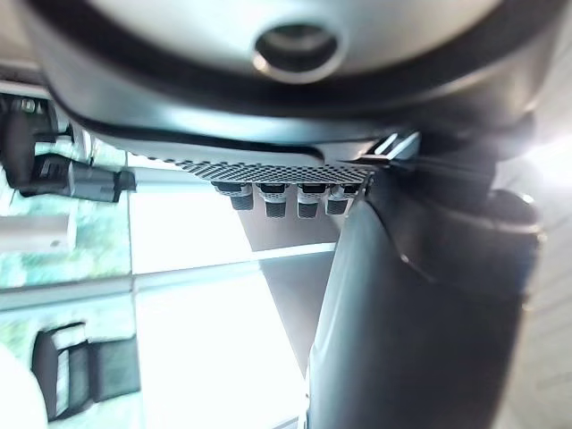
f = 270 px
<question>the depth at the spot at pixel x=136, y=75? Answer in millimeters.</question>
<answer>Maybe 43 millimeters.</answer>
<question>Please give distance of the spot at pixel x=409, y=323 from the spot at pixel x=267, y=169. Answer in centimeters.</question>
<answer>Around 5.3 centimeters.</answer>
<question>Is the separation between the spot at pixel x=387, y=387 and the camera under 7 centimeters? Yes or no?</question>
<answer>yes</answer>
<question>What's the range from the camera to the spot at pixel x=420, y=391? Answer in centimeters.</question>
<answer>It's about 5.5 centimeters away.</answer>
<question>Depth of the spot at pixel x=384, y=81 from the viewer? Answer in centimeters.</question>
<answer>That's 4.3 centimeters.</answer>
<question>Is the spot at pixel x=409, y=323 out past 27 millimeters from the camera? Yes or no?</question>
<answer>yes</answer>
